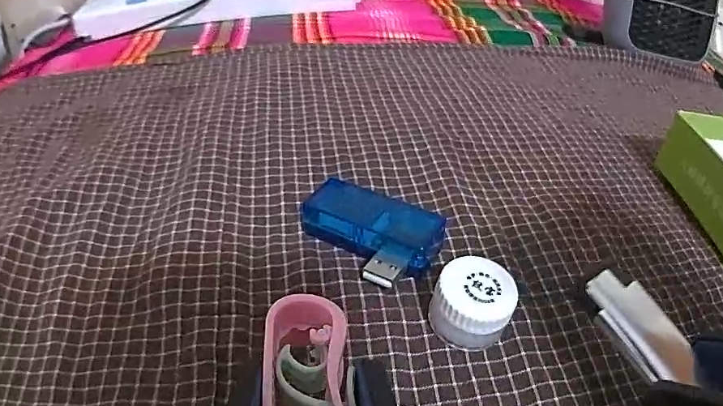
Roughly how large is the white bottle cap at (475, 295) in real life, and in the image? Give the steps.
Real size ≈ 3.1 cm
Edges: (457, 348), (489, 259)
Size in the image = √((489 - 457)² + (348 - 259)²) = 95 px
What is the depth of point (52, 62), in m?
0.36
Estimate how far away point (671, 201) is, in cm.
20.7
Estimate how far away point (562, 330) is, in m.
0.16
